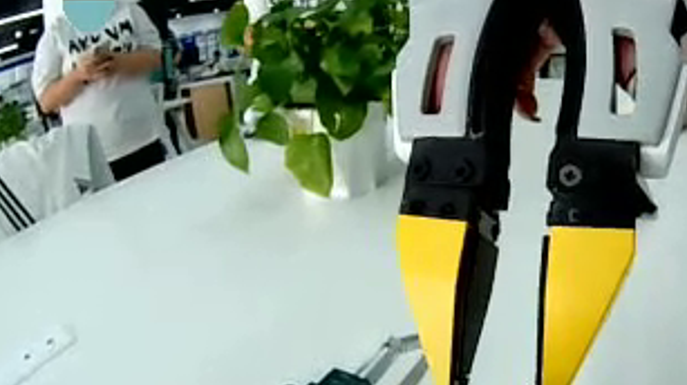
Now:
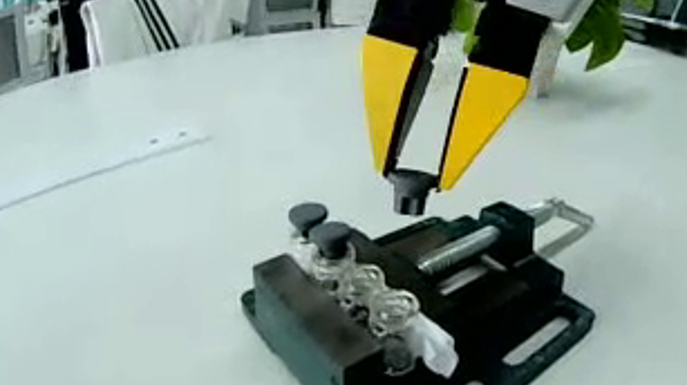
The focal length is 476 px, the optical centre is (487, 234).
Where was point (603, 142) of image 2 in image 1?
hidden
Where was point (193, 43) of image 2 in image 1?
[47, 215]
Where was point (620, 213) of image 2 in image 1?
hidden
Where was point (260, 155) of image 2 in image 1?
[121, 350]
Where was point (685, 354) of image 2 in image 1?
out of view
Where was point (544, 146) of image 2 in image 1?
[389, 248]
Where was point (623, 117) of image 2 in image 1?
hidden
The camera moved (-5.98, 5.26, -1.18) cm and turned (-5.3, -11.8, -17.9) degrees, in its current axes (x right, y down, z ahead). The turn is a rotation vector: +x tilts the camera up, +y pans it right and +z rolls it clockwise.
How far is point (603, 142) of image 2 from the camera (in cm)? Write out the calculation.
Match in image 1: hidden, so can't triangulate
Estimated depth ≈ 59.2 cm
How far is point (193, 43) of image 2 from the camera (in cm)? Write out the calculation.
Match in image 1: (47, 215)
Lens distortion: too large to triangulate
Estimated depth ≈ 90.5 cm
